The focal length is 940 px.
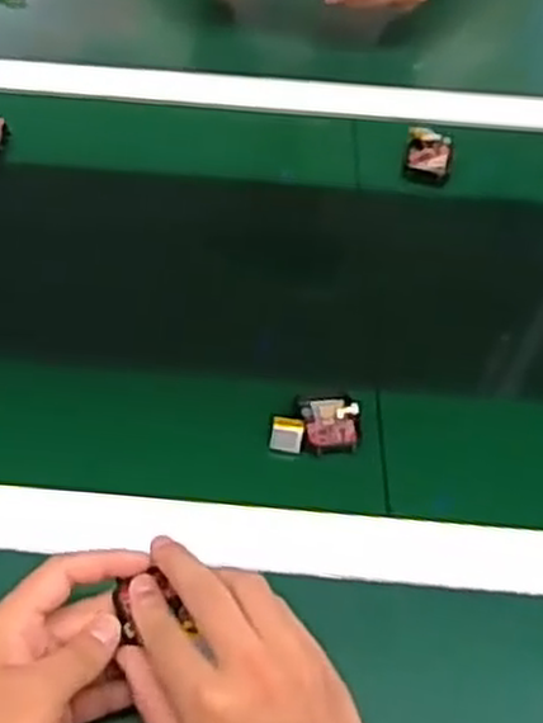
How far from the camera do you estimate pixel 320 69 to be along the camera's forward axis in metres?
0.944

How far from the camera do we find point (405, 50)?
0.942 meters

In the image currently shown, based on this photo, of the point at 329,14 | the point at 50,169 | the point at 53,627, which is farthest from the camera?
the point at 329,14

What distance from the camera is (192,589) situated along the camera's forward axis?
0.421 m

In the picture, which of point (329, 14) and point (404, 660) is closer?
point (404, 660)

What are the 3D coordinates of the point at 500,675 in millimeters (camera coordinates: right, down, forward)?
(119, 166, 512)

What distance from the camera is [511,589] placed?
53.2 centimetres

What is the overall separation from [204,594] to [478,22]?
0.719 meters

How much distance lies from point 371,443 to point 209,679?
238 mm

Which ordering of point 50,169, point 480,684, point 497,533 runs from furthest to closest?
point 50,169 > point 497,533 > point 480,684

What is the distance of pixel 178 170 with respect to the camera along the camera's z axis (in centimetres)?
76.9

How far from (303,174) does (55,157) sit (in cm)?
20.5

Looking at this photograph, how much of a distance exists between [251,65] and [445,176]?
0.284 m

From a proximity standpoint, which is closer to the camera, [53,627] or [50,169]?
[53,627]

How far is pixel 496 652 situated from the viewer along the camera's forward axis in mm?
515

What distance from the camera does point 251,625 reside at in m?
0.406

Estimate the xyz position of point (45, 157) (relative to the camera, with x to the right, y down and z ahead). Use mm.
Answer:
(-187, -168, 752)

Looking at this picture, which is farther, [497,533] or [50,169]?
[50,169]

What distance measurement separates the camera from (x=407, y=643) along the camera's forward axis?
52.0 centimetres

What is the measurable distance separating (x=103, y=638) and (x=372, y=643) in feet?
0.533

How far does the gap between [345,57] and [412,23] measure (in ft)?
0.262

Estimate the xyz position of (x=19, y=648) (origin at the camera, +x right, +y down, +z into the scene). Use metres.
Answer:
(-0.114, 0.129, 0.411)

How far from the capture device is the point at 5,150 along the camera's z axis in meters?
0.736
